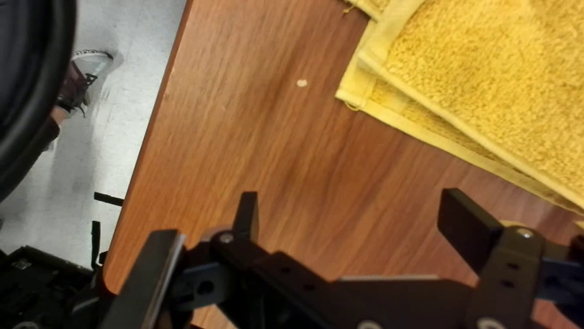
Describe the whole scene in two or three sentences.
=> A towel lies on a brown tabletop at the upper right, with black gripper parts along the bottom of the view. Past the table's edge on the left, a pale grey floor is visible, along with a dark rounded object and part of someone's foot.
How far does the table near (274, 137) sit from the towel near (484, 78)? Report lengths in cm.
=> ~12.0 centimetres
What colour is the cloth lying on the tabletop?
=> Bright yellow
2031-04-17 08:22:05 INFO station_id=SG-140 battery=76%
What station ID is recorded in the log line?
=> SG-140
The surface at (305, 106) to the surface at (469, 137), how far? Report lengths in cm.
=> ~9.6 centimetres
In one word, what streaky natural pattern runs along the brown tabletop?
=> Grain
